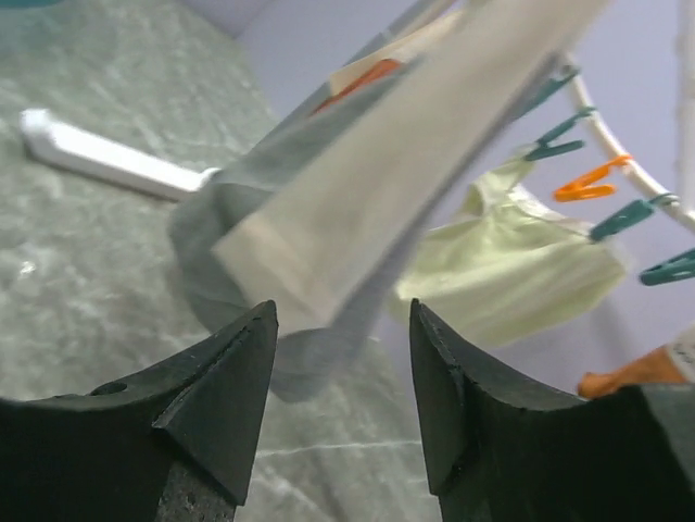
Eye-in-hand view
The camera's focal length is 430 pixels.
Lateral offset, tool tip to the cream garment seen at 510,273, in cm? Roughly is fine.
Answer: 17 cm to the right.
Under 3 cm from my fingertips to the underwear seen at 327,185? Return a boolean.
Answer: False
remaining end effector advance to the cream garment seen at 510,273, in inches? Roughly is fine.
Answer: 8 in.
